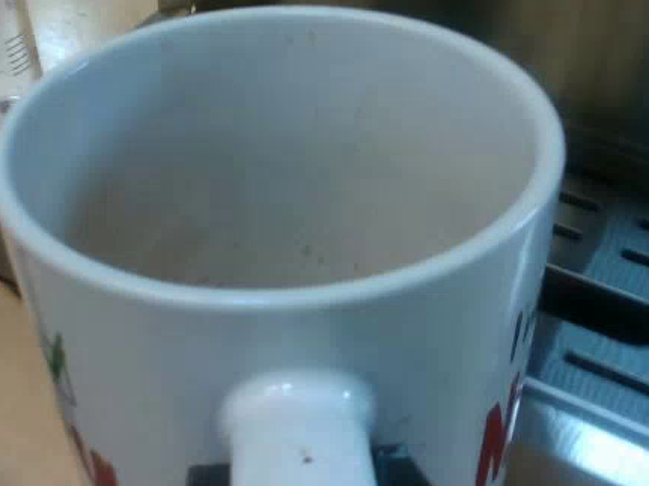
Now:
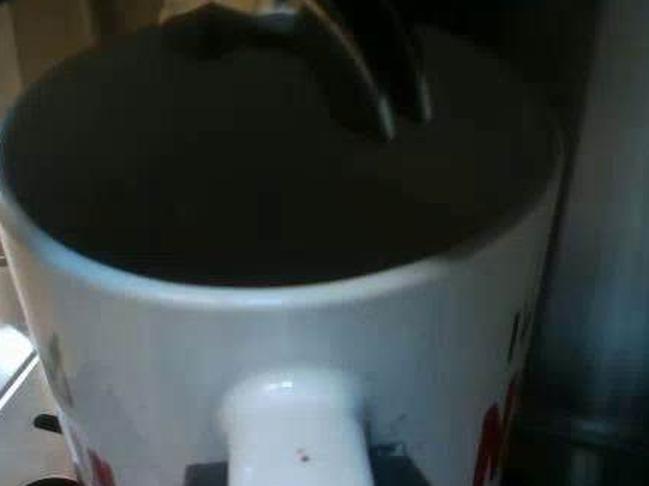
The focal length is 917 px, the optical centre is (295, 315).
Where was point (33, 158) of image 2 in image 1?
moved
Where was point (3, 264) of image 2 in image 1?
out of view
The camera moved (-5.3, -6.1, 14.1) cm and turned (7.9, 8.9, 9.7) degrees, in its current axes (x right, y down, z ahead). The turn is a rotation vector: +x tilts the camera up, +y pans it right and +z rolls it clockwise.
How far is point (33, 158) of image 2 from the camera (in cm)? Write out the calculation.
Match in image 1: it moved, so can't triangulate
Depth by eye ≈ 13.6 cm
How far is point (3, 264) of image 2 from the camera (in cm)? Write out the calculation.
Match in image 1: out of view, so can't triangulate
Depth by eye ≈ 20.7 cm
